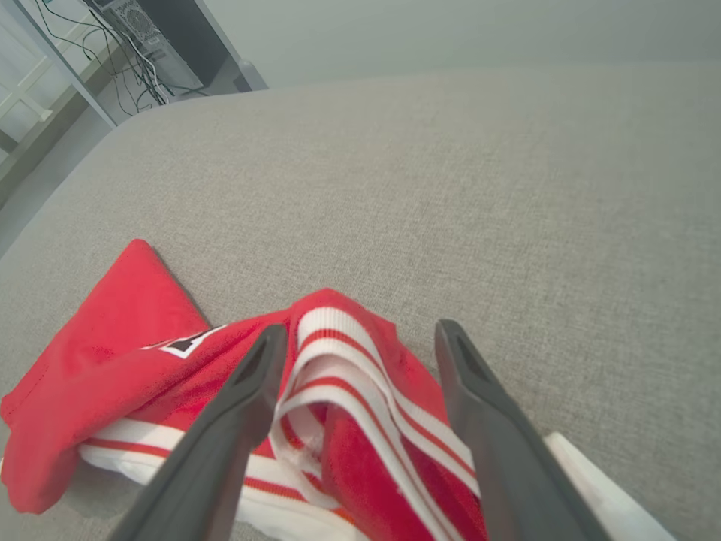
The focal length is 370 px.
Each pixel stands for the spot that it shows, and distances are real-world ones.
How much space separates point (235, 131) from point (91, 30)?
8.437 feet

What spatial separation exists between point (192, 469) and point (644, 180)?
20.6 centimetres

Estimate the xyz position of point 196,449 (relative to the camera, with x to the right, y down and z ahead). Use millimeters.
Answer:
(-30, 33, 65)

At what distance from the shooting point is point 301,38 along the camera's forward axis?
689mm

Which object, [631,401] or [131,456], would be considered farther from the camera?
[131,456]

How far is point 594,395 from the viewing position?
0.129 m

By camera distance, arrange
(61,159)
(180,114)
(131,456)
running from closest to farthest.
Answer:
(131,456) → (180,114) → (61,159)

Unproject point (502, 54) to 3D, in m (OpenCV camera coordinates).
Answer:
(0.200, -0.305, 0.546)

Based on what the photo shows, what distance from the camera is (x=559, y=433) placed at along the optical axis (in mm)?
126

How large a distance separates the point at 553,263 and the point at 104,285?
299mm

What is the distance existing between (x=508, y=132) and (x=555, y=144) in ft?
0.095

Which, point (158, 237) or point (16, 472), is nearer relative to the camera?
point (16, 472)

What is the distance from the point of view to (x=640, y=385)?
0.413 ft

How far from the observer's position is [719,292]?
0.436 ft

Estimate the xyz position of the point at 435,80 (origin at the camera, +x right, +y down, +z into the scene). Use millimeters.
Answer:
(55, -139, 284)

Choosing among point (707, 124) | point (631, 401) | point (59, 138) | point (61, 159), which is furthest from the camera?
point (59, 138)

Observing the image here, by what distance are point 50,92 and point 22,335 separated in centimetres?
245.1

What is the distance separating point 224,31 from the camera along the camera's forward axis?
76.5cm

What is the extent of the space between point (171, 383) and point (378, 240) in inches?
4.81

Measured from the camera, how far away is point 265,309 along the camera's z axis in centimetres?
21.0

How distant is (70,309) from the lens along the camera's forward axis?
11.76 inches

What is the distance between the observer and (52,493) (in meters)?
0.159
